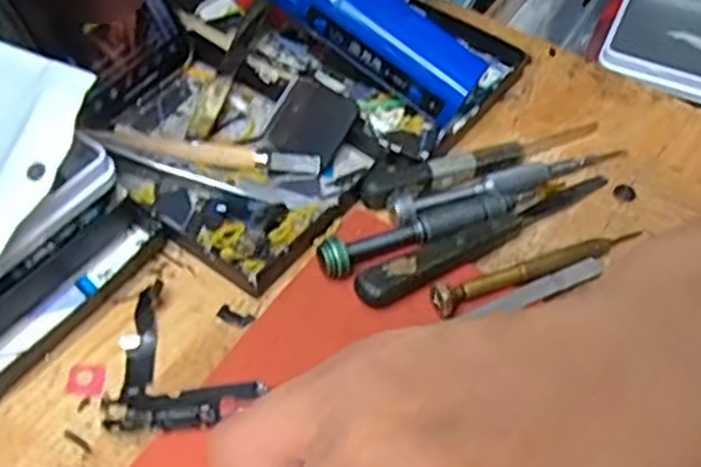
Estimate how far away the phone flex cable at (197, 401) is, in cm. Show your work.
Edge pixels: (104, 397), (259, 396)
Real span across the view ~ 6.2 cm
Apparent span = sqrt((259 - 104)**2 + (397 - 396)**2) = 155 px
Focal length ~ 760 px
Distance from the camera = focal length * real span / apparent span = 760 * 6.2 / 155 = 30.4 cm
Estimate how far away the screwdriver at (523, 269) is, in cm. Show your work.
Edge pixels: (436, 312), (641, 232)
Real span across the view ~ 9.7 cm
Apparent span = sqrt((641 - 436)**2 + (312 - 232)**2) = 220 px
Distance from the camera = focal length * real span / apparent span = 760 * 9.7 / 220 = 33.5 cm
